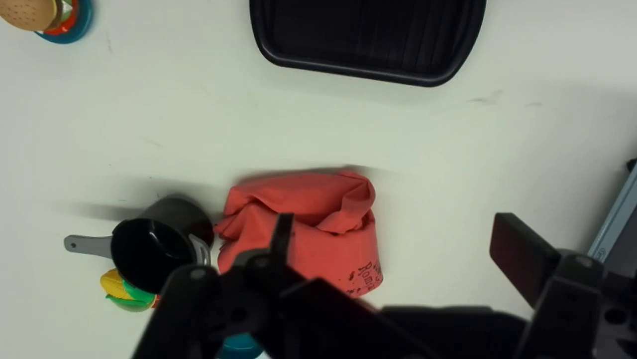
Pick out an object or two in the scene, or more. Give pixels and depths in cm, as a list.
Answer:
- cloth [333, 254]: 46.7 cm

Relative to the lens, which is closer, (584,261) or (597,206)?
(584,261)

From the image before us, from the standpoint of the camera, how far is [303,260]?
1.533 feet

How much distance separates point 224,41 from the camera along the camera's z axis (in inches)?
17.73

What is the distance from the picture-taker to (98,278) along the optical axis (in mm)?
595

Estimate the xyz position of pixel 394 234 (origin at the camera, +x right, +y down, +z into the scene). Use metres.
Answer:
(0.107, 0.078, 0.529)

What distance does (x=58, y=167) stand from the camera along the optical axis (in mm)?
528

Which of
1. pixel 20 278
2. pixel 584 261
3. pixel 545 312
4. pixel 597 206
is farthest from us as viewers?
pixel 20 278

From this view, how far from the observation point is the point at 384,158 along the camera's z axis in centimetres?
48.9

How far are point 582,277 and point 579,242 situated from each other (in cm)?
50.3

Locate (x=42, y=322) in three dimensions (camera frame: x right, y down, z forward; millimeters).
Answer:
(-487, 248, 640)

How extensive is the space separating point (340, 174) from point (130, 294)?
0.35 m

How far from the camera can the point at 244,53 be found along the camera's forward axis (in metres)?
0.45

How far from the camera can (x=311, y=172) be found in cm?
50.4

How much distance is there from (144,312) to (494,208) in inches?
22.73

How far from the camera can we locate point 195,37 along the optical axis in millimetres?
451

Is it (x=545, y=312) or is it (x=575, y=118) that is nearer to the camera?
(x=545, y=312)

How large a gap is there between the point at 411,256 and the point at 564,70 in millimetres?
307
